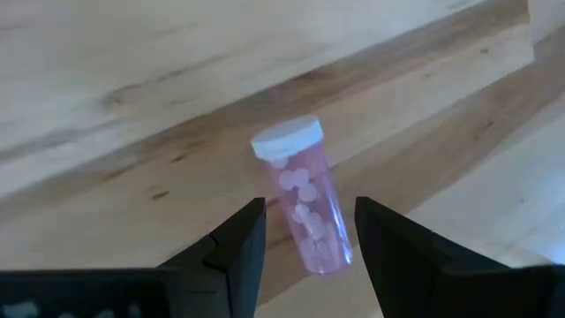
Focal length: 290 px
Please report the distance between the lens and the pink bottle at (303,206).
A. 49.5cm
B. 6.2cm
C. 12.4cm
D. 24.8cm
C
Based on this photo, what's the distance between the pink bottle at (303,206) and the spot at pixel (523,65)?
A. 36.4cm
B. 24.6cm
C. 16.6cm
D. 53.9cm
C
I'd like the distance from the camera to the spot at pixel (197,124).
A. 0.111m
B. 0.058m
A
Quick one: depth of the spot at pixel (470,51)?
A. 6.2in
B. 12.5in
A
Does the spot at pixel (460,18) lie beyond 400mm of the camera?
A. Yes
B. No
B
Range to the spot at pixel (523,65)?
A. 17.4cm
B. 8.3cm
A
